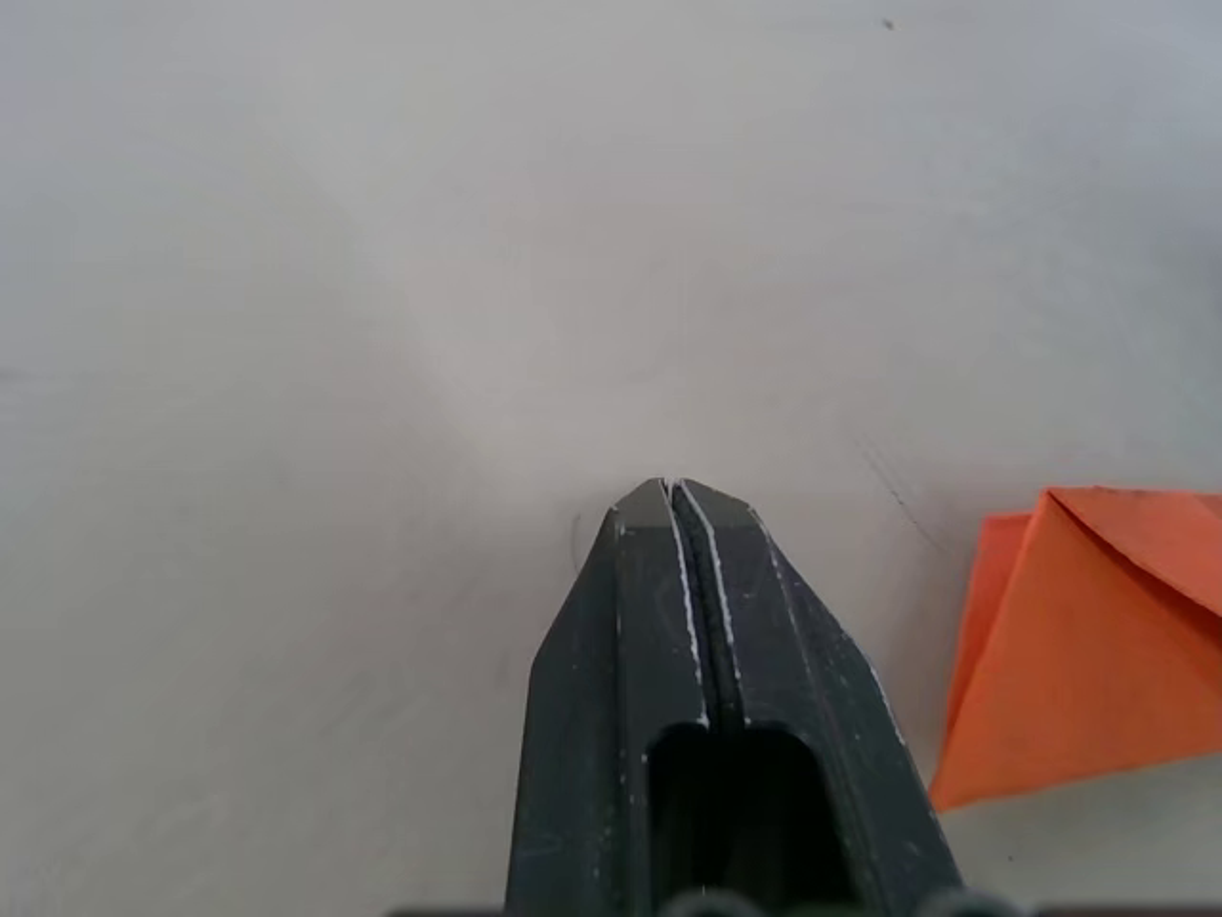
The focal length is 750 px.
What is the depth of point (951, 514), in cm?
11.6
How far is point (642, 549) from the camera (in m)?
0.074
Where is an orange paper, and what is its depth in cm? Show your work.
Position in the image: (1089, 667)
Endpoints: (1075, 490), (1075, 778)
Size in pixels = 778 - 490 = 288 px
True size ~ 3.8 cm
Distance = focal length * true size / size in pixels = 750 * 3.8 / 288 = 9.9 cm
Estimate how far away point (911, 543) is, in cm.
11.2
